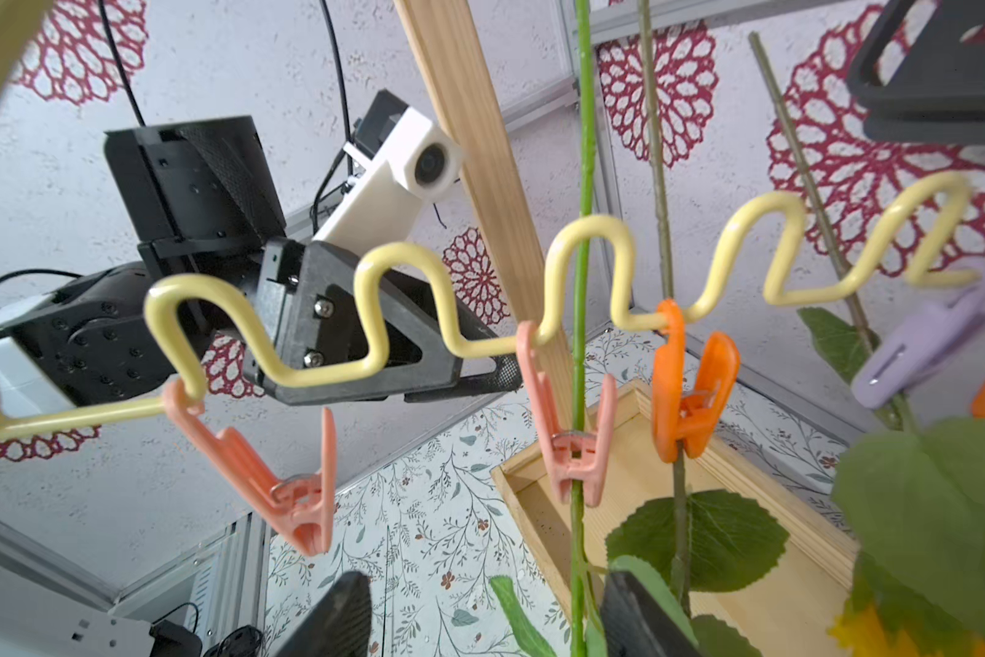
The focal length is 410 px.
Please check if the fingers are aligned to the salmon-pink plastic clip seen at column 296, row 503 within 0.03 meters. no
